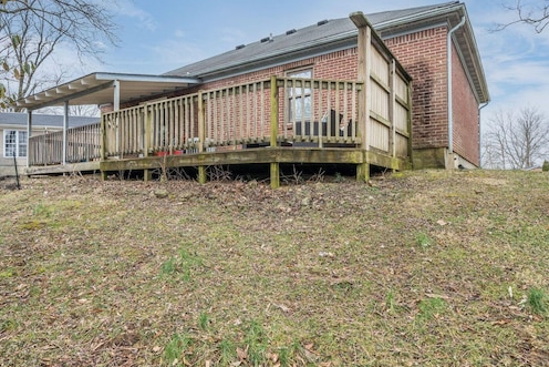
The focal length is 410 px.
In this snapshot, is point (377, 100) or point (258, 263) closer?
point (258, 263)

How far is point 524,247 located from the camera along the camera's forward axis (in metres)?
4.02

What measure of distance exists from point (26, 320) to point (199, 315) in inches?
52.1

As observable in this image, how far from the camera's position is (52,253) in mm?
4289

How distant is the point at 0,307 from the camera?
319 cm

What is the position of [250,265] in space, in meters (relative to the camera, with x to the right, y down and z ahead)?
(-0.23, 0.76, 3.84)

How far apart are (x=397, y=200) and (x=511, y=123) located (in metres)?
43.8

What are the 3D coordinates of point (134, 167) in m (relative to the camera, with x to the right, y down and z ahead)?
(-2.83, -0.31, 8.10)

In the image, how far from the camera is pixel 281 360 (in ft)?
8.44

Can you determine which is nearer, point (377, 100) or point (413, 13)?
point (377, 100)

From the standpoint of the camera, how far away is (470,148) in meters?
12.8

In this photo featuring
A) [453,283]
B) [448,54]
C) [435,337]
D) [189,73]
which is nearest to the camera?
[435,337]

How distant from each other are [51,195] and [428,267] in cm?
660

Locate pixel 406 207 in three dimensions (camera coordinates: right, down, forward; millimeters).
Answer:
(1660, 302, 5286)

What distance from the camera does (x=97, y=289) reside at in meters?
3.46

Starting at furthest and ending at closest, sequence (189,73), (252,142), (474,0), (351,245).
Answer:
(189,73) → (474,0) → (252,142) → (351,245)

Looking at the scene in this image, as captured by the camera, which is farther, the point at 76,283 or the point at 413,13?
the point at 413,13

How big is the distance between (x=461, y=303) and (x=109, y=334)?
257 centimetres

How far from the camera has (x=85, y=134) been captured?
10.7m

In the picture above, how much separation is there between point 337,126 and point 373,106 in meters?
0.81

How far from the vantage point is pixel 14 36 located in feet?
10.8

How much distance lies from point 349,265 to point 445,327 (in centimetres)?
107

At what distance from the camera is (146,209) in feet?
19.0
